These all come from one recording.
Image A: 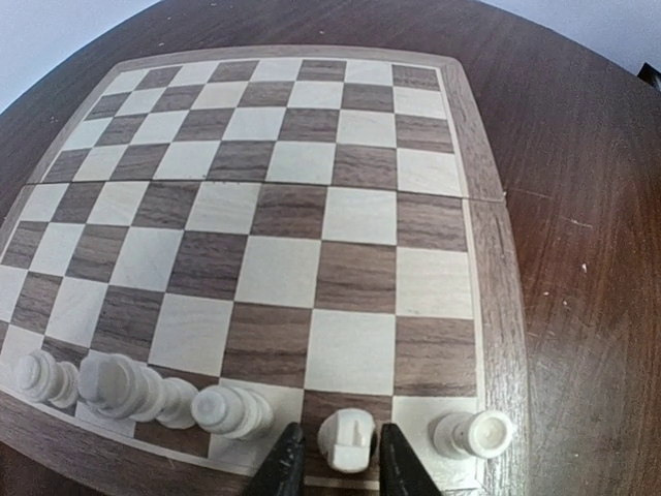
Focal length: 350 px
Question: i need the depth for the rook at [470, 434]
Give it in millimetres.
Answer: Approx. 78 mm.

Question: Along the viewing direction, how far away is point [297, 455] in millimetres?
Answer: Approx. 76 mm.

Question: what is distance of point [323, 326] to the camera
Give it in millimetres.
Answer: Approx. 124 mm.

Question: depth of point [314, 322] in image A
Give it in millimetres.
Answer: Approx. 125 mm.

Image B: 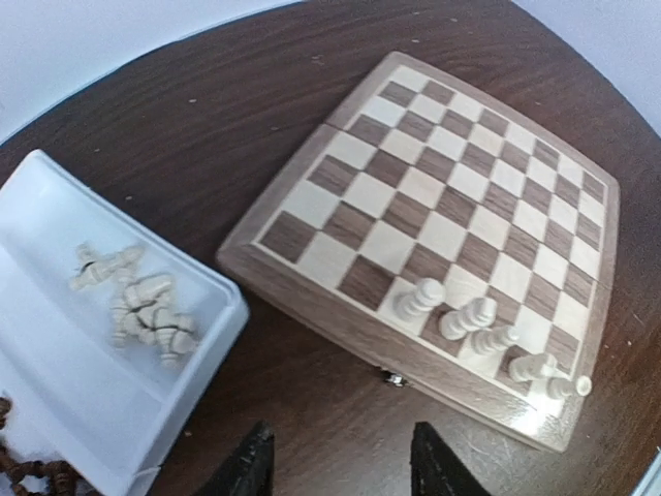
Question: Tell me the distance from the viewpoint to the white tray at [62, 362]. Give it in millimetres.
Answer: Approx. 205 mm.

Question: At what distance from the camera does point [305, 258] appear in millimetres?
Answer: Approx. 231 mm.

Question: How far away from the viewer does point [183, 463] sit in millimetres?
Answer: Approx. 194 mm.

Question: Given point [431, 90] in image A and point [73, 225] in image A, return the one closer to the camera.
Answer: Point [73, 225] in image A.

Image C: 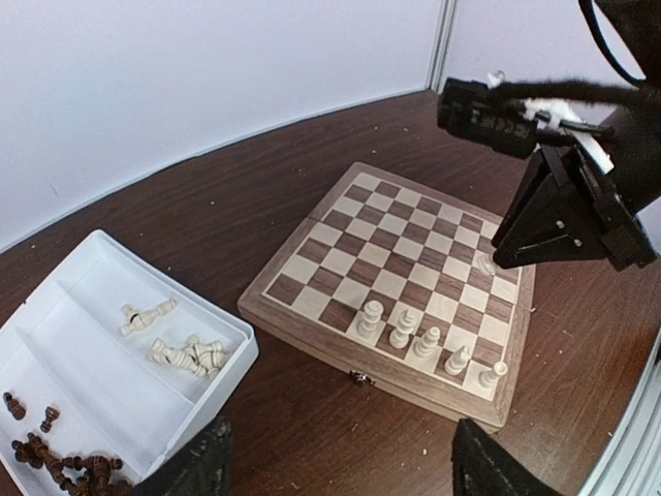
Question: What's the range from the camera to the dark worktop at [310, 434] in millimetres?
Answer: Approx. 286 mm.

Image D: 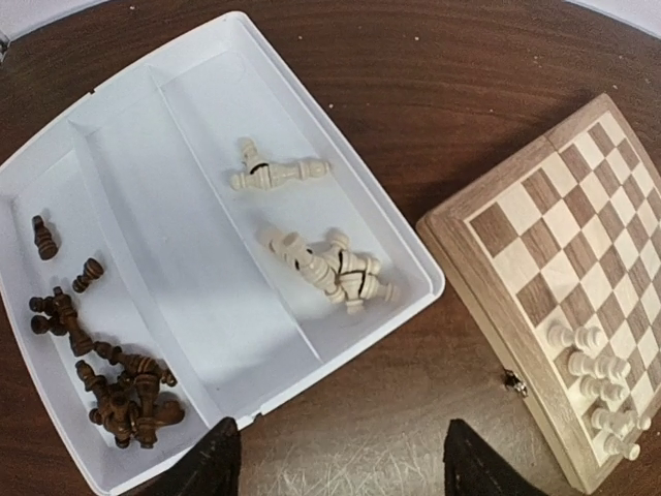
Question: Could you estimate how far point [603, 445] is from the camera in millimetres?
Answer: Approx. 209 mm.

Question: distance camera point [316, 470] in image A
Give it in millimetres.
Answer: Approx. 100 mm.

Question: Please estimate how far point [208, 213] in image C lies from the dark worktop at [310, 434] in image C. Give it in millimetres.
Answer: Approx. 320 mm.

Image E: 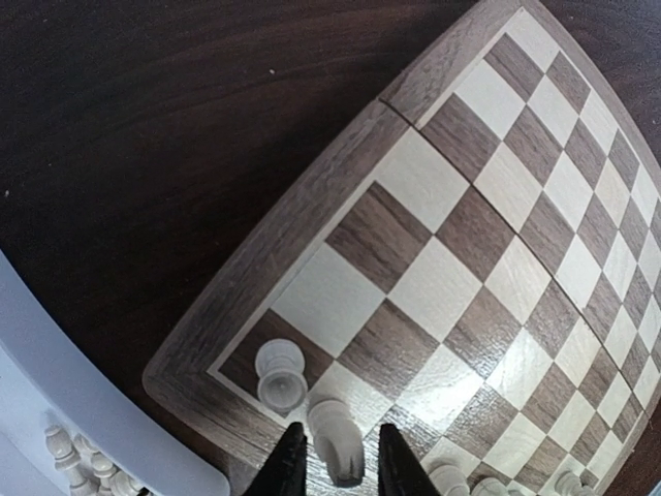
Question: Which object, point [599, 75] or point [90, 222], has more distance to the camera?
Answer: Point [599, 75].

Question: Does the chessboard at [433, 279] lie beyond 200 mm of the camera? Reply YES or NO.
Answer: NO.

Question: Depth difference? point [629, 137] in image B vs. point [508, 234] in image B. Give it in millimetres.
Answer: Approx. 114 mm.

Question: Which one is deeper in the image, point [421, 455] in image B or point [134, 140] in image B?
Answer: Point [134, 140] in image B.

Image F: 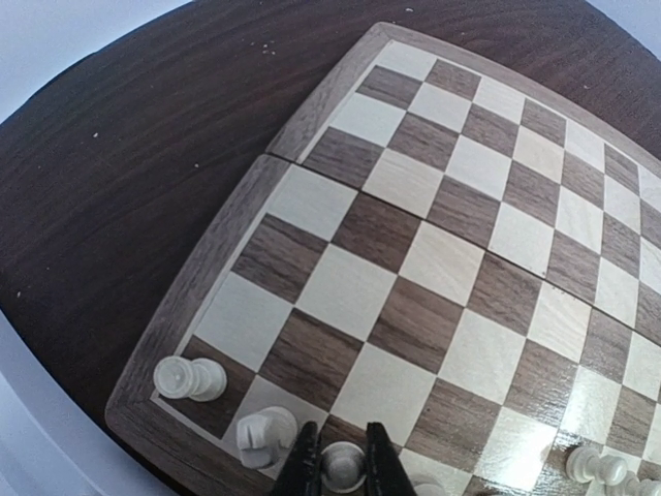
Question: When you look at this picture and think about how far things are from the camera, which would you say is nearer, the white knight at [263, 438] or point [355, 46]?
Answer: The white knight at [263, 438].

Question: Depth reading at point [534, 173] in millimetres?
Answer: Approx. 160 mm.

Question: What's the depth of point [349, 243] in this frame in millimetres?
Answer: Approx. 143 mm.

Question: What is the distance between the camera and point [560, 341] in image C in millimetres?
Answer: Approx. 356 mm.

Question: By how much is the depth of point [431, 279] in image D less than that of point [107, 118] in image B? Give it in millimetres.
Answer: 97 mm.

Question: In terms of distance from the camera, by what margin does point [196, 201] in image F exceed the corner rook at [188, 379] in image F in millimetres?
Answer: Approx. 85 mm.

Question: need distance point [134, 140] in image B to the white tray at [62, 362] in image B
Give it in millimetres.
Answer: Approx. 216 mm.

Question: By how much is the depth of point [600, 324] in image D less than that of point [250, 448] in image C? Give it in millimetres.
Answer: 46 mm.

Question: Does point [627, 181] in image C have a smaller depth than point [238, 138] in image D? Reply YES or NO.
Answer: YES.

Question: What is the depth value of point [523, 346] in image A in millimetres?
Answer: Approx. 120 mm.

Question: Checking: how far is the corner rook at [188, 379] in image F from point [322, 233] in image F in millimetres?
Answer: Approx. 79 mm.

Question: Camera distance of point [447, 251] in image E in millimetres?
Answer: Approx. 132 mm.

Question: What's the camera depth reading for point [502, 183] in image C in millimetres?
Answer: Approx. 548 mm.

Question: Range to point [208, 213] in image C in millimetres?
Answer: Approx. 457 mm.

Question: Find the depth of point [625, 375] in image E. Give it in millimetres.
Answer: Approx. 159 mm.

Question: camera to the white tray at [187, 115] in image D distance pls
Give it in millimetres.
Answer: Approx. 246 mm.

